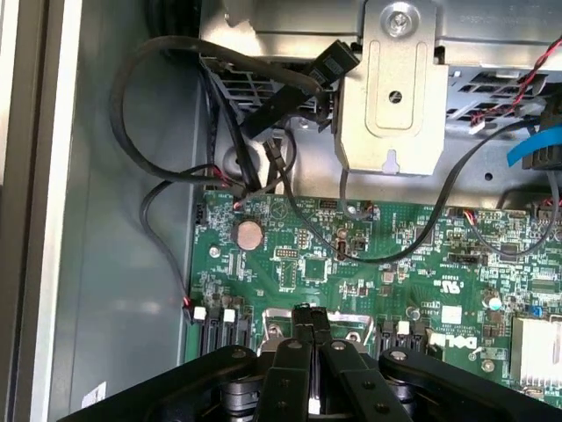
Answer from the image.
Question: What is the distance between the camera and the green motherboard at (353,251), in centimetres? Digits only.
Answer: 24.4

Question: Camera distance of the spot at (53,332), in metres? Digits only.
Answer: 0.101

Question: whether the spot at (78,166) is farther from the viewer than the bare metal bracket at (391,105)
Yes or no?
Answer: No.

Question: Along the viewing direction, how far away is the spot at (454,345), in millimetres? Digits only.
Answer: 238

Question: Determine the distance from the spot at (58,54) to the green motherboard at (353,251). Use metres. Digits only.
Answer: 0.198

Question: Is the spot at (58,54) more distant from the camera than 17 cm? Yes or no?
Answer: No.

